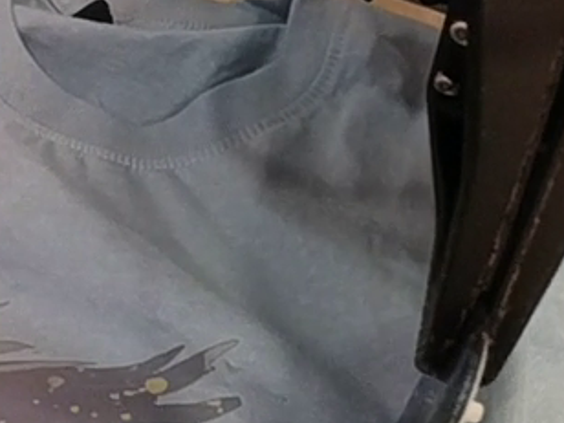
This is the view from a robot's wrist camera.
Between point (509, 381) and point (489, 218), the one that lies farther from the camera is point (509, 381).
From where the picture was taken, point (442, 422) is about 9 cm away.
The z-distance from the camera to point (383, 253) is 20 cm.
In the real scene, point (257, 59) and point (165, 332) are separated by 10 cm, point to point.
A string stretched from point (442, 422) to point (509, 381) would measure 10 cm.
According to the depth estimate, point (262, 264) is 20 cm from the camera.
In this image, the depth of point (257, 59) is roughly 23 cm.
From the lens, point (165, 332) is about 19 cm away.
